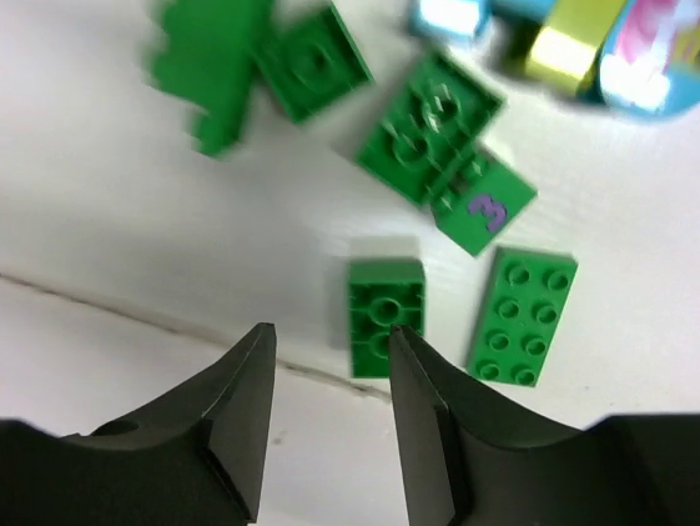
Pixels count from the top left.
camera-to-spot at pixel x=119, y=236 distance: 0.216 m
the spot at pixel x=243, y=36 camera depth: 0.154 m
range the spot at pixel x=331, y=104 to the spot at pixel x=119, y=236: 0.116 m
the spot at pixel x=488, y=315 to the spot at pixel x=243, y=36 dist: 0.145 m
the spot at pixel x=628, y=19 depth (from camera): 0.146 m
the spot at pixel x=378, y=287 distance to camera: 0.200 m
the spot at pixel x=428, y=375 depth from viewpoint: 0.100 m
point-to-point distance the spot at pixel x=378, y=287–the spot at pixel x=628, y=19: 0.122 m
